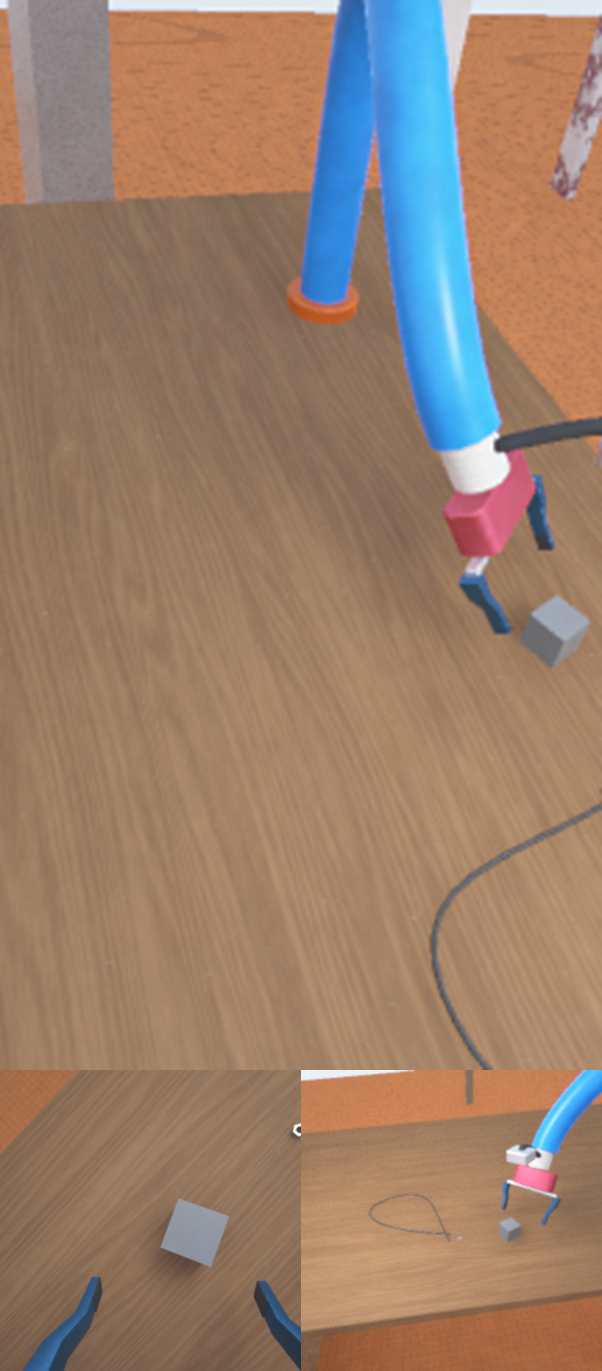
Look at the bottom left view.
Quick check: how far is the block near (195, 1232) from the nut near (300, 1127) (centimeters)?
Answer:
13.3 centimeters
What depth would a depth sensor at the camera report for the block near (195, 1232) (centimeters)?
Answer:
17.4 centimeters
Any idea how far the spot at (201, 1313) is from the spot at (145, 1166) (centimeters)?
Answer:
13.7 centimeters
What's the depth to the spot at (145, 1166) (centimeters)?
Answer:
22.1 centimeters
Need depth of the nut near (300, 1127) from the camera. (in centimeters)
Answer:
20.3 centimeters
How far back from the lens is the spot at (221, 1255) (centimeters)?
Answer:
20.7 centimeters
The spot at (191, 1311) closer than the spot at (37, 1090)?
Answer:
yes
